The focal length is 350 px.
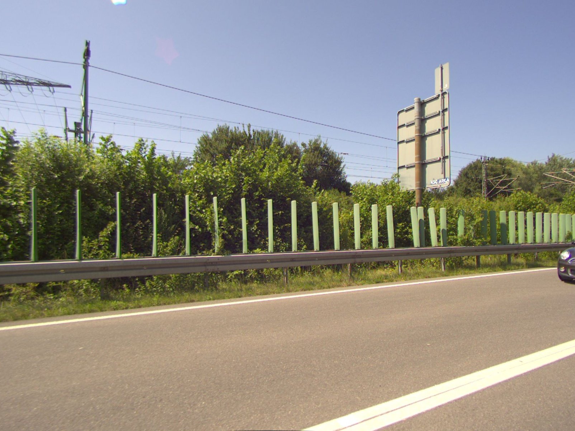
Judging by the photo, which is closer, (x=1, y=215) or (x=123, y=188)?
(x=1, y=215)

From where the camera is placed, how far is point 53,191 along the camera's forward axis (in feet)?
31.2

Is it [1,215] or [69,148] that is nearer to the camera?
[1,215]

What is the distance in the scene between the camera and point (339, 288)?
760 cm

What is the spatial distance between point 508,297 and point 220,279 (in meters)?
5.90

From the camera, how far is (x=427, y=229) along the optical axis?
1356cm

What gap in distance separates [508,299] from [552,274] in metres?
4.48

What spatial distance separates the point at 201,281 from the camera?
7396 mm

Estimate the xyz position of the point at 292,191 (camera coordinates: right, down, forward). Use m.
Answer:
(0.16, -0.74, 11.54)

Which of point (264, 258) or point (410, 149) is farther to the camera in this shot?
point (410, 149)

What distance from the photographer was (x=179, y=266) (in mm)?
6804

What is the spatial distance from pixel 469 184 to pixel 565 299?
71.1 m

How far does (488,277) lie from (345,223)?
6342 millimetres

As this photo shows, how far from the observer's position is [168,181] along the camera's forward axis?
396 inches

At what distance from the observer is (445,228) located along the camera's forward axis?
41.5ft

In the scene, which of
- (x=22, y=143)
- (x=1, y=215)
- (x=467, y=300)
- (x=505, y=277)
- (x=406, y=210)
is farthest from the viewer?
(x=406, y=210)

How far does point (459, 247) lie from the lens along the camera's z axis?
11.9m

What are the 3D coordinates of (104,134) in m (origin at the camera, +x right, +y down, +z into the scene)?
(-4.81, -2.05, 9.11)

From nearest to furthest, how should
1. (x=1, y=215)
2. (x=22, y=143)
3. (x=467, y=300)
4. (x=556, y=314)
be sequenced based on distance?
(x=556, y=314)
(x=467, y=300)
(x=1, y=215)
(x=22, y=143)

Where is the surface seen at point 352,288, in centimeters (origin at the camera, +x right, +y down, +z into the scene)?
(139, 150, 765)

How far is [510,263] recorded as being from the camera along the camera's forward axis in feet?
41.9

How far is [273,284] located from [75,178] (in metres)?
5.48

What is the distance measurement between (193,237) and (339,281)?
442 centimetres
